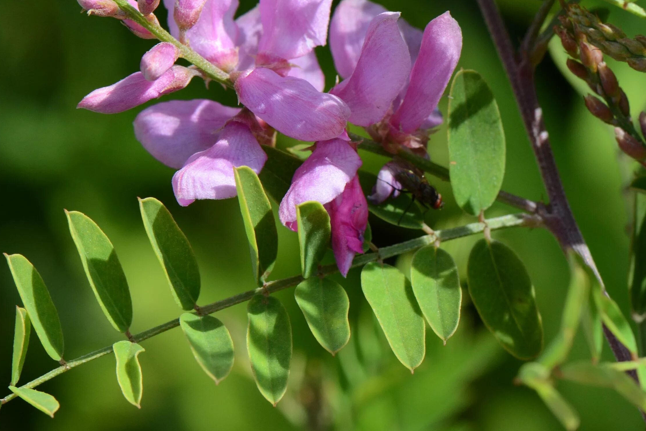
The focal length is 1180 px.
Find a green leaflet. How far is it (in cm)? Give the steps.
Location: (473, 142)
Opposite edges: (470, 71), (479, 213)
Size in pixels = √((479 - 470)² + (213 - 71)²) = 142 px
Actual size ≈ 1.8 cm
Distance = focal length × actual size / size in pixels = 1180 × 1.8 / 142 = 15.0 cm
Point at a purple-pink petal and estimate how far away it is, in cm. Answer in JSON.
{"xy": [294, 0], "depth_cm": 15.1}
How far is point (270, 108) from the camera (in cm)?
14.0
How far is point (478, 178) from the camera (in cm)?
15.0
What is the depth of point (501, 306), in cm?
14.7
